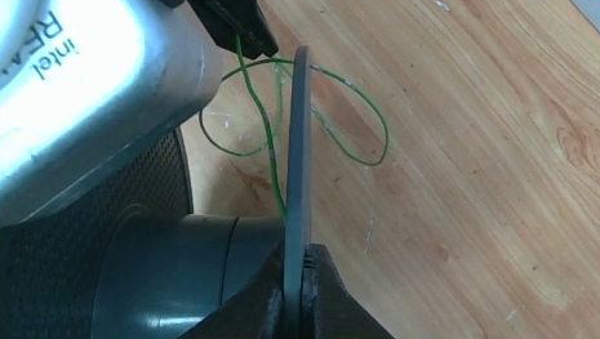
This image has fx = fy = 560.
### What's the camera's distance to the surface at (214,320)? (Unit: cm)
9.2

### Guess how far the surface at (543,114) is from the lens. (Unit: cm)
31.4

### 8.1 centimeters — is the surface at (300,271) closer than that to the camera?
no

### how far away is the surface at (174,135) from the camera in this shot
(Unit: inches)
9.0

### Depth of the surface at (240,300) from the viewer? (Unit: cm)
10.1

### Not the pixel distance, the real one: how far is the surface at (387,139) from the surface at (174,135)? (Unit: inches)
5.2

